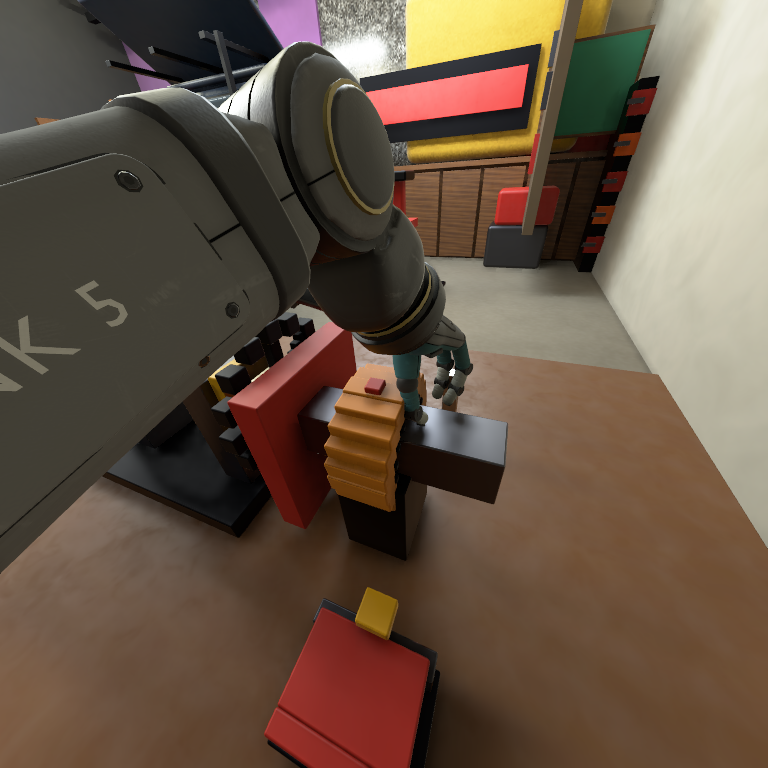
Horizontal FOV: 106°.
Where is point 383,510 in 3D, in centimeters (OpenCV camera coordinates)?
(-0.1, 13.3, 30.5)

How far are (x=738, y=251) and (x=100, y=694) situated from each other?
8.115ft

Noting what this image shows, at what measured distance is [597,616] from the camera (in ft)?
0.99

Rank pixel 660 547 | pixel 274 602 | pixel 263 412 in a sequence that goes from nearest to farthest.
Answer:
pixel 263 412
pixel 274 602
pixel 660 547

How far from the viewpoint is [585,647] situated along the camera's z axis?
0.933ft

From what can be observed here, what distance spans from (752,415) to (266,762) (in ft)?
6.10

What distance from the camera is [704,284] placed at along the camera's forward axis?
1603mm

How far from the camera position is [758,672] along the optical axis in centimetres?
26.4

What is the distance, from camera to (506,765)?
23.1 cm

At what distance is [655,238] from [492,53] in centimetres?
298.9

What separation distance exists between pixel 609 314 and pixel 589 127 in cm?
240.3

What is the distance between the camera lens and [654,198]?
2.39 metres

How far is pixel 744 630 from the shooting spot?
28.8 centimetres

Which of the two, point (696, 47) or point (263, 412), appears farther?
point (696, 47)

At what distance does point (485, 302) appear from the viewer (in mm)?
3156

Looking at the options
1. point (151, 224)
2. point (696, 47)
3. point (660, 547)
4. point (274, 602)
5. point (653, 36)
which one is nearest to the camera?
point (151, 224)

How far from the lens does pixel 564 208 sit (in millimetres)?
3987

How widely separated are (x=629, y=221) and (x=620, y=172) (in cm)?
79.5

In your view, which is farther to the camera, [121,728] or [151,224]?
[121,728]

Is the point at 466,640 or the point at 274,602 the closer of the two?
the point at 466,640

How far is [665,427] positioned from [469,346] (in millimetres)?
1936

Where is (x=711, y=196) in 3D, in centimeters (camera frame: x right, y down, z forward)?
(189.8, -108.7, 168.1)

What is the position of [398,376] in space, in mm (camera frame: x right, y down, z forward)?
(12, -6, 244)
